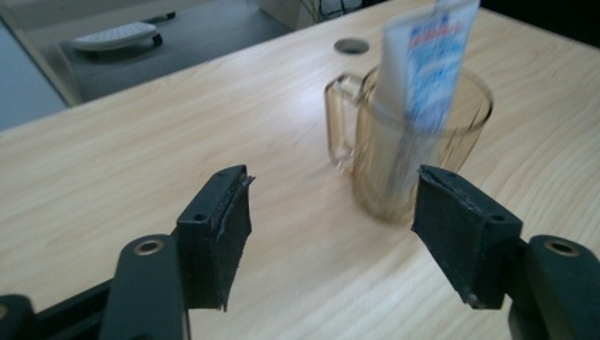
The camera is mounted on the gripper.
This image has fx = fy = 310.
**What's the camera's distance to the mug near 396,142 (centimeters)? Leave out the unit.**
18.6

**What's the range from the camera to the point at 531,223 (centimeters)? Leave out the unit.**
23.8

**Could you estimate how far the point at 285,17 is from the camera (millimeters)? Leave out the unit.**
1675

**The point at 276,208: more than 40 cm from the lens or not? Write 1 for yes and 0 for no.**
0

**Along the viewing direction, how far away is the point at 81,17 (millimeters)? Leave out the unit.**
1027

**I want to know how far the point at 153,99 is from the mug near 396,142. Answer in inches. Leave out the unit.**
11.6

